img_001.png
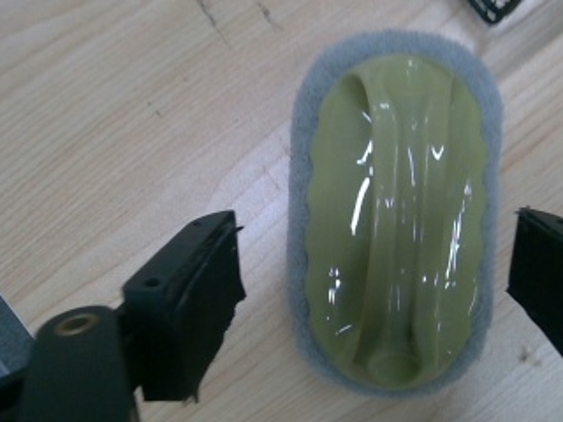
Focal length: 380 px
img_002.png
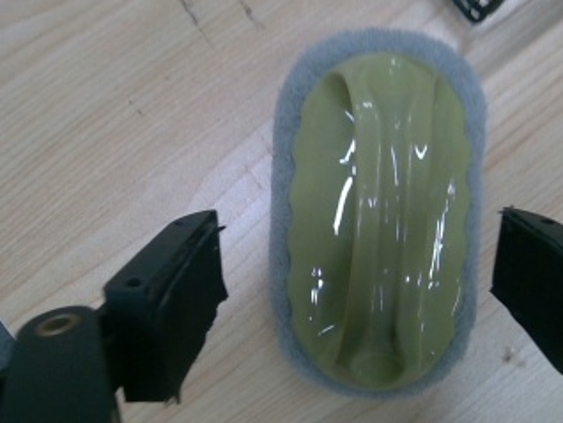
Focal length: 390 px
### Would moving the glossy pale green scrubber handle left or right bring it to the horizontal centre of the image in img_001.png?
Left

